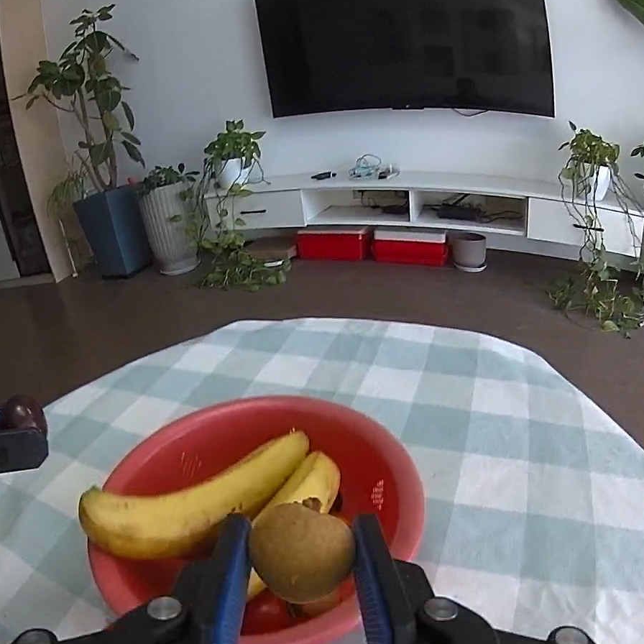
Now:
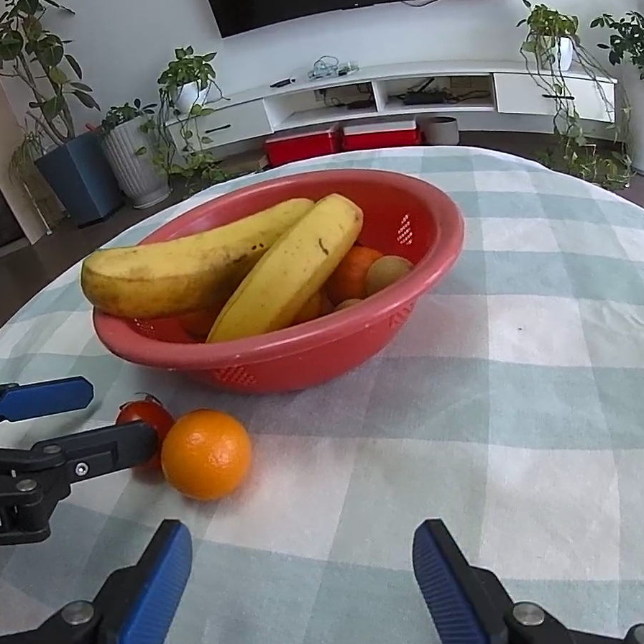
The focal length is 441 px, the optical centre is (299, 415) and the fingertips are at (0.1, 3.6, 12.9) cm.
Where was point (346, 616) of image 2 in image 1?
out of view
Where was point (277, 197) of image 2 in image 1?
[265, 431]
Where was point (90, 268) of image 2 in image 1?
[87, 512]
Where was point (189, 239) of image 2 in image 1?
[175, 498]
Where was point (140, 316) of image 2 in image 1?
[127, 559]
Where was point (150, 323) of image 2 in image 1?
[135, 566]
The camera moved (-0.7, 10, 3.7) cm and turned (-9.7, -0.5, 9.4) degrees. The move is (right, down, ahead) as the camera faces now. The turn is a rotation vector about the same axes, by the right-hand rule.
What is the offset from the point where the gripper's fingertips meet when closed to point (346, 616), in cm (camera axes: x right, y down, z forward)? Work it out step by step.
In image 1: out of view, so can't triangulate
Depth ≈ 13.5 cm
Right of the camera ≈ 1.6 cm
Down from the camera ≈ 6.7 cm
Offset = (right, down, depth) − fingertips = (1.6, 6.7, 13.5) − (0.1, 3.6, 12.9) = (1.5, 3.1, 0.6) cm
If I closed now, would that point be between the fingertips? no
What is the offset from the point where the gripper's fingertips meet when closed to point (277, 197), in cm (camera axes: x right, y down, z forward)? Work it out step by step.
In image 1: (265, 431)
Lens distortion: too large to triangulate
Depth ≈ 27.3 cm
Right of the camera ≈ -1.5 cm
Down from the camera ≈ -14.8 cm
Offset = (right, down, depth) − fingertips = (-1.5, -14.8, 27.3) − (0.1, 3.6, 12.9) = (-1.6, -18.4, 14.4) cm
If I closed now, would that point be between the fingertips? no
